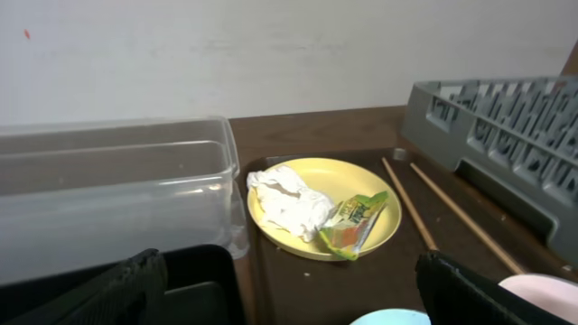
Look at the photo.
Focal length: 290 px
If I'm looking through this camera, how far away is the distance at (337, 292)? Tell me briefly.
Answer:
This photo doesn't show any distance.
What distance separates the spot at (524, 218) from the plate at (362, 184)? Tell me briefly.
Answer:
Estimated: 20.3cm.
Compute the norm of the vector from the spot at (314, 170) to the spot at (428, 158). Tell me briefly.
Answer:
Estimated: 21.2cm.
